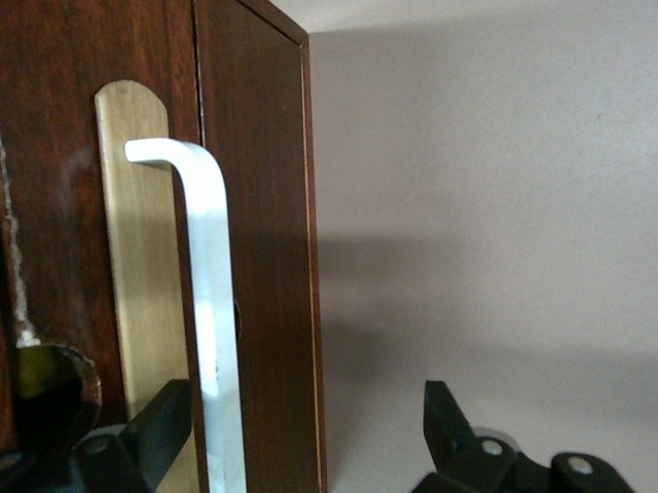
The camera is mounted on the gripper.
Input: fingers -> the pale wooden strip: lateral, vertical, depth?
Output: To get to the pale wooden strip: 5.9 centimetres to the left, 5.8 centimetres up and 1.5 centimetres back.
